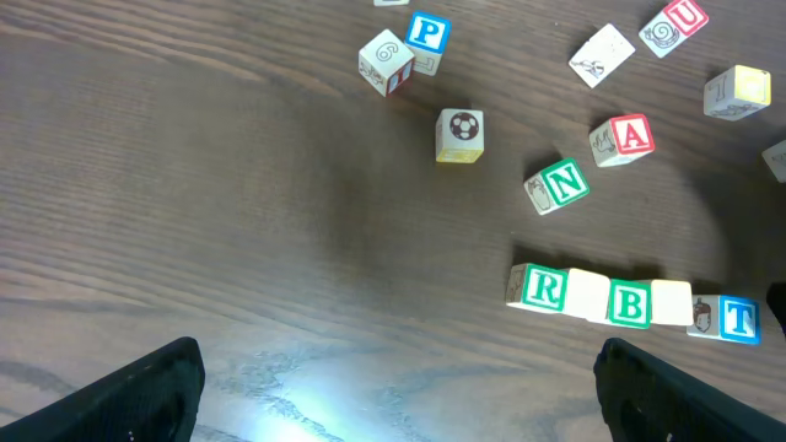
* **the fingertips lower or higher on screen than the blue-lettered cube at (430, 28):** lower
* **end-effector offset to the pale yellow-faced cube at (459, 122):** right 4.6 centimeters, up 1.1 centimeters, forward 21.5 centimeters
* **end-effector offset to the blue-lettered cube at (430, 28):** right 2.6 centimeters, up 7.1 centimeters, forward 25.8 centimeters
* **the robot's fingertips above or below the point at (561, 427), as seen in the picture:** above
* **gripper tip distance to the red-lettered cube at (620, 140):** 27.5 centimeters
